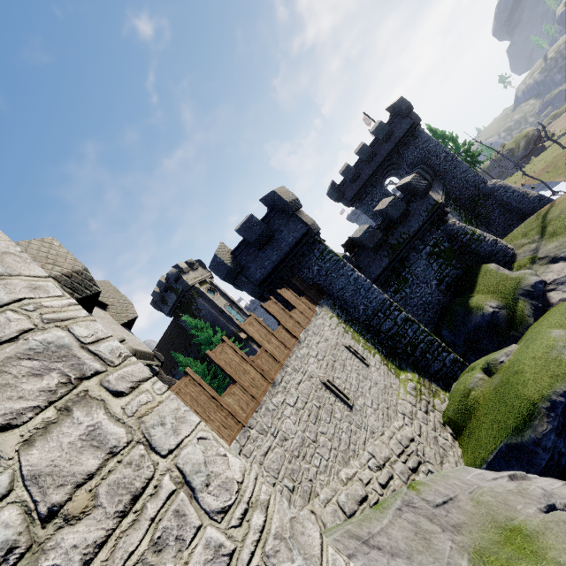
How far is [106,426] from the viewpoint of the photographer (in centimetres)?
208

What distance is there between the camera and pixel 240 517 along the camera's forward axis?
2.17m

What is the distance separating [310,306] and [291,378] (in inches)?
211

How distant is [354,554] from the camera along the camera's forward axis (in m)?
4.21

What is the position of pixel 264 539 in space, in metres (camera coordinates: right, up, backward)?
(-0.14, -1.95, -2.16)

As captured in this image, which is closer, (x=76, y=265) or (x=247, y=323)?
(x=76, y=265)

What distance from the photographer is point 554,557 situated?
167 inches

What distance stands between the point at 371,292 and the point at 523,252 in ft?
42.2

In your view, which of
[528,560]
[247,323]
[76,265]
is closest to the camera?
[528,560]

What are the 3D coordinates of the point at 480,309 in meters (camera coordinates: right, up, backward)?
(12.67, -1.73, -18.14)

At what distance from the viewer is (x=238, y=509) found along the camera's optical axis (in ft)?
7.21

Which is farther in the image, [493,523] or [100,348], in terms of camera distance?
[493,523]

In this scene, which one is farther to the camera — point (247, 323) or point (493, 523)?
point (247, 323)

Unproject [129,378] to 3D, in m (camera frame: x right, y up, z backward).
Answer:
(-1.36, -0.84, -2.51)

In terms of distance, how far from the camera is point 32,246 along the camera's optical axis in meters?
6.36

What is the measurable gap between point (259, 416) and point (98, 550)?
6770 mm

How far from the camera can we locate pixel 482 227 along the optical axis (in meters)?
27.9

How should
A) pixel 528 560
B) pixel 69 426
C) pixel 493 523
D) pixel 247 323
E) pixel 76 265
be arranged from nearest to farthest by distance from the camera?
pixel 69 426 → pixel 528 560 → pixel 493 523 → pixel 76 265 → pixel 247 323

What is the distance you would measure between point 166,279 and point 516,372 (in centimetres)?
3975

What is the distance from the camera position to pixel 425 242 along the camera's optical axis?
74.5ft

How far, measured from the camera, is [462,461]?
11.5 meters

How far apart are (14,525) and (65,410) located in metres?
0.64

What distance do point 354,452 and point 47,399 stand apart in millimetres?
9419
